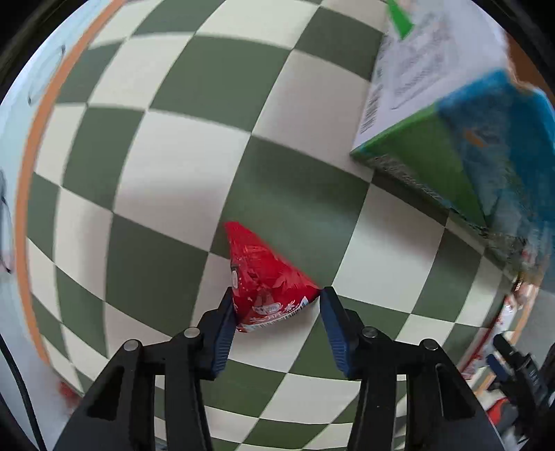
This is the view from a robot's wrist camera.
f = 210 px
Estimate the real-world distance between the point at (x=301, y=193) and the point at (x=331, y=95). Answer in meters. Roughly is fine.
~0.07 metres
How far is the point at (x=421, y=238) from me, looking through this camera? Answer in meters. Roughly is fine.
~0.14 metres
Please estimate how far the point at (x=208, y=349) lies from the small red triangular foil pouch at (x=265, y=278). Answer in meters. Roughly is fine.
~0.04 metres
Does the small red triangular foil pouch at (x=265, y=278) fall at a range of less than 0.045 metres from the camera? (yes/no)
no
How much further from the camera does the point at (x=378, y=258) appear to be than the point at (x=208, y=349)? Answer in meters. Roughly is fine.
~0.07 metres
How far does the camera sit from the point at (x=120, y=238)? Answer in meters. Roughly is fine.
~0.12 metres
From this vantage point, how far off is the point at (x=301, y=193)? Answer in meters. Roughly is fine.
~0.13 metres
